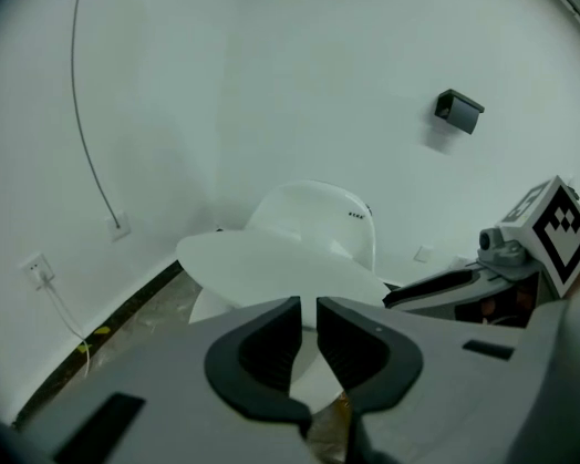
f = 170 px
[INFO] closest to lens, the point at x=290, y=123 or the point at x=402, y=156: The point at x=402, y=156.
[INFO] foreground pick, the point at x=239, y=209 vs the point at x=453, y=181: The point at x=453, y=181.
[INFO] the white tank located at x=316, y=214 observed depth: 0.52 metres.
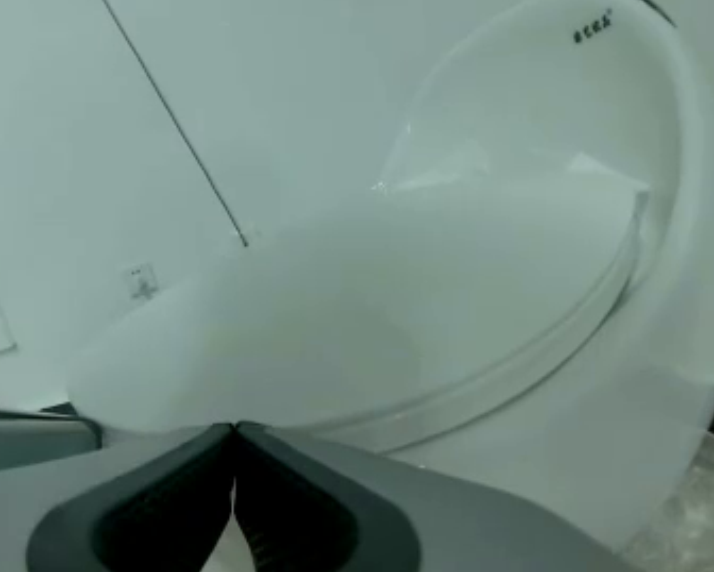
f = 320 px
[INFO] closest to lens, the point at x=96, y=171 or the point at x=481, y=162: The point at x=481, y=162.
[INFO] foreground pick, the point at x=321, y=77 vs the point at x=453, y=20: The point at x=453, y=20.
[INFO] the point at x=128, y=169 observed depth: 0.71 metres.
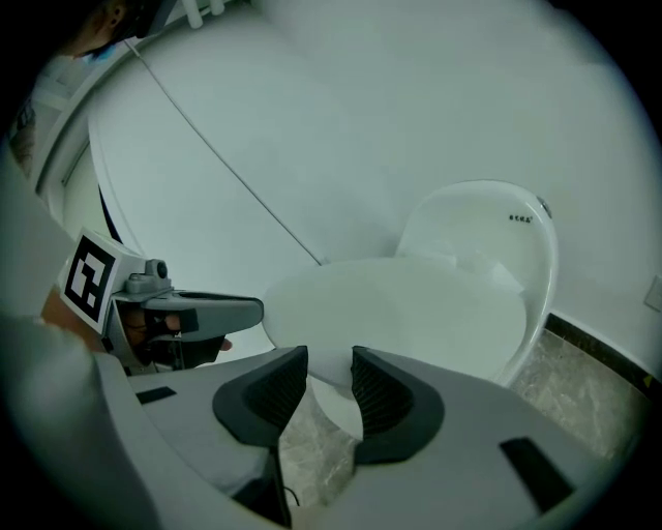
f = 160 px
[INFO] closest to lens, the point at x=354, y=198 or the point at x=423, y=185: The point at x=423, y=185.
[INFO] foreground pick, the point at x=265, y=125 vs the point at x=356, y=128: The point at x=265, y=125.
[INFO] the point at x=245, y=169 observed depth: 0.67 metres.
